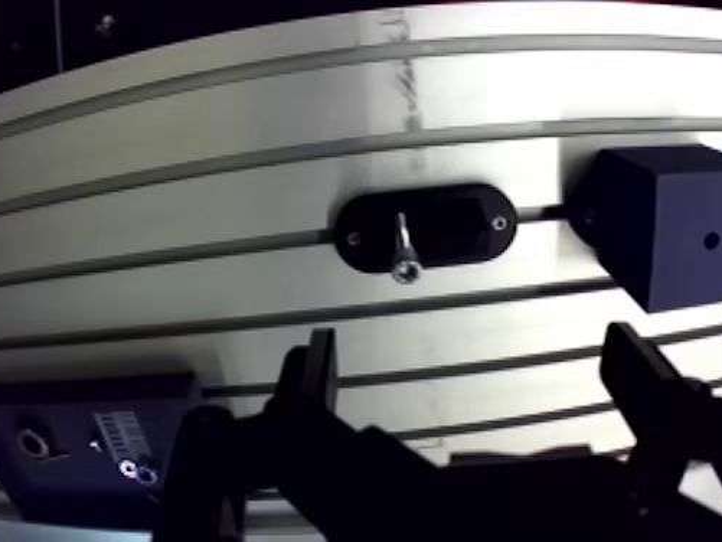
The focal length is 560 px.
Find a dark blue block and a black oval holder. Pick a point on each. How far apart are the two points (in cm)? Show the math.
Dark blue block: at (675, 224), depth ~ 24.5 cm
Black oval holder: at (425, 231), depth ~ 30.3 cm
Offset in the image plane ~ 12.1 cm
Depth offset = 30.3 - 24.5 = 5.8 cm
Straight-line distance = sqrt(offset in the image plane**2 + depth offset**2) = sqrt(12.1**2 + 5.8**2) = 13.4 cm
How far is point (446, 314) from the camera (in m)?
0.34
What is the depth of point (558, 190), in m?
0.31
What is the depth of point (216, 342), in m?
0.34
